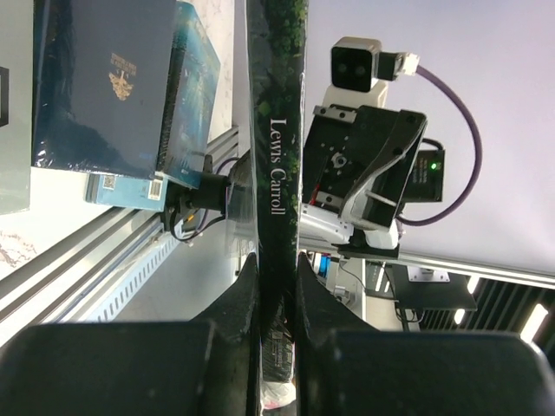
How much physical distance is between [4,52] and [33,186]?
10.6cm

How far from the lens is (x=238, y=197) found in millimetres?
528

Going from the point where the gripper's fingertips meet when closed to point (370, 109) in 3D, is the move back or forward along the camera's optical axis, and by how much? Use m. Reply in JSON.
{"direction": "forward", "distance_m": 0.149}

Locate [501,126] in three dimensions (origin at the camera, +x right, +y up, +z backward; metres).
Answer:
(0.486, 0.187, -0.747)

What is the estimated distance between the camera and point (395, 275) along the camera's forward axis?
41.93 inches

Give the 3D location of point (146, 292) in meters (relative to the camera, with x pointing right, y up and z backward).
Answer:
(-0.199, -0.121, -0.495)

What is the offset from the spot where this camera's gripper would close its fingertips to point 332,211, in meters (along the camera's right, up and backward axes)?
(0.048, 0.018, -0.170)

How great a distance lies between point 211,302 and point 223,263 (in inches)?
32.51

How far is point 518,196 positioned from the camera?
81.0cm

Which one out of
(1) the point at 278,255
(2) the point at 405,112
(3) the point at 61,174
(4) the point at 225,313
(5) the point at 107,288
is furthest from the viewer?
(5) the point at 107,288

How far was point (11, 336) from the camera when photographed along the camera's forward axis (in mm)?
33

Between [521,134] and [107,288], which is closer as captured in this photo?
[107,288]

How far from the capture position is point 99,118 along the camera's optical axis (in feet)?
0.988

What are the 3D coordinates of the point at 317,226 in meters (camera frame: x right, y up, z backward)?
(0.033, -0.016, -0.320)

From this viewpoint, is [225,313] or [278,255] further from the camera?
[278,255]

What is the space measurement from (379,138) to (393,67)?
68mm

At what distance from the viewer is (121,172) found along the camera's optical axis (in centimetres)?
33.7

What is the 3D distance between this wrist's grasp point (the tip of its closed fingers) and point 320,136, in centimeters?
20.8

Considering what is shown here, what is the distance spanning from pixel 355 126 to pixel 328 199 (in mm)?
71

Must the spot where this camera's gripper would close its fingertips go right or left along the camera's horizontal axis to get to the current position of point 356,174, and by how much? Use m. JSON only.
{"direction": "right", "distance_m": 0.068}

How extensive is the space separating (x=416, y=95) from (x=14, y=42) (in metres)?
0.721

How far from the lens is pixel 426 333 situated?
3.3 cm

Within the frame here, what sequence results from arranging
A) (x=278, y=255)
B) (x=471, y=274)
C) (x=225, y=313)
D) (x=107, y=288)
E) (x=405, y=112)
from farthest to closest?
(x=471, y=274) → (x=107, y=288) → (x=405, y=112) → (x=278, y=255) → (x=225, y=313)

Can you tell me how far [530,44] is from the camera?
67.3cm

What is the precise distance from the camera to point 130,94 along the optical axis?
33.3 centimetres

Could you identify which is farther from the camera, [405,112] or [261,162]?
[405,112]

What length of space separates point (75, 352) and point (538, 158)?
37.70 inches
